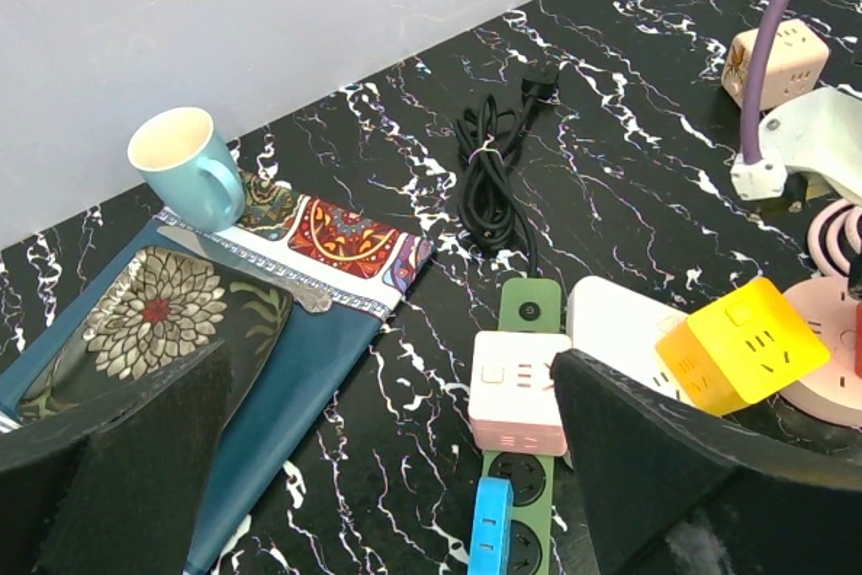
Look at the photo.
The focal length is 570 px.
compared to the patterned tray located at (166,318), is the pink-white block located at (518,395) farther from or closer to the camera? Closer
Should the gripper translate right or left in the image frame to decrease separation from the patterned tray located at (166,318)? Left
Is the pink-white block located at (518,395) to the right or left of the gripper in the image? Right
Judging by the camera view, is the green power strip located at (526,314) farther away than 0.14 m from the gripper's fingertips, straight-line? Reply YES or NO. YES
